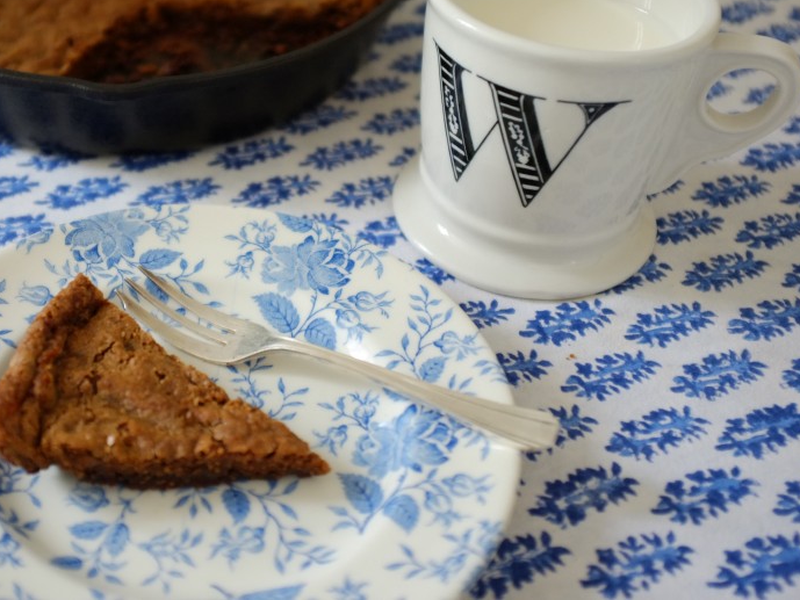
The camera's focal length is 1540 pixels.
measured distance the triangular cookie slice at <127, 406> to the white ceramic mug at <569, 106>	6.1 in
the mug rim at <566, 52> / the point at <566, 128> distance	1.0 in
the mug rim distance from viewpoint	17.3 in
measured depth of the triangular cookie slice	17.4 in
camera range to the fork handle at <448, 399>	17.0 in
measured distance the silver fork at <262, 341> to the fork handle at <448, 399>	2.4 in
the white ceramic mug z distance from camera	17.6 in
